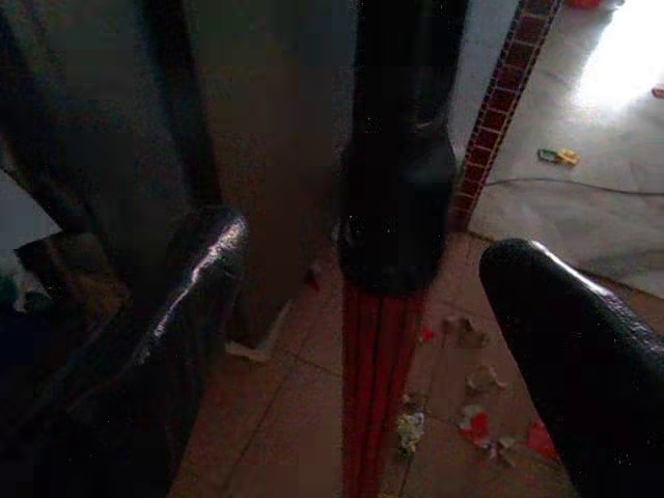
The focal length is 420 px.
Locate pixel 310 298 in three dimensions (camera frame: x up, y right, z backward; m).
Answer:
(-0.115, -0.055, -1.011)

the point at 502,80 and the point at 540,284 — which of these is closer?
the point at 540,284

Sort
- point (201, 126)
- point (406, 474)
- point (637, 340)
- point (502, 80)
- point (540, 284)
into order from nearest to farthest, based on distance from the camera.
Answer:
point (637, 340) < point (540, 284) < point (201, 126) < point (406, 474) < point (502, 80)

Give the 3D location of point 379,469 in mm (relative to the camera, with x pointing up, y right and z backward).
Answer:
(-86, 18, -166)

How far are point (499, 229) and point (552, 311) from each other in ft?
3.986

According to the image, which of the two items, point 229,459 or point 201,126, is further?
point 229,459

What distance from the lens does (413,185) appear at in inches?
2.72

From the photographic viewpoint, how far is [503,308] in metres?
0.095

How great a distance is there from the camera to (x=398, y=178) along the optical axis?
0.069 metres

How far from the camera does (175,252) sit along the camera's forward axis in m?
0.083

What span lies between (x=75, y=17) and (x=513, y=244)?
1.641ft

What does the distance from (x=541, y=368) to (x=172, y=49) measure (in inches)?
17.20

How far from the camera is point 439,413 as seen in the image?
848mm

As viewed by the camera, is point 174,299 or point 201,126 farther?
point 201,126

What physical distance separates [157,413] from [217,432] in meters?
0.828

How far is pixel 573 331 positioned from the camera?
0.236 feet

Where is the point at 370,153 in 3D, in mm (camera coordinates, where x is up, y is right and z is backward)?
(16, 6, -68)

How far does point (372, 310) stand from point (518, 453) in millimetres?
875

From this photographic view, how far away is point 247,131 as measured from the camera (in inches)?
21.23

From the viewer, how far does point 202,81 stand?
0.429 metres

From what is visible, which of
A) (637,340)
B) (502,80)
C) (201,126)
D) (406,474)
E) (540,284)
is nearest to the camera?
(637,340)

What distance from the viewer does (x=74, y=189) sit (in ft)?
2.154

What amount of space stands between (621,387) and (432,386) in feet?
2.887
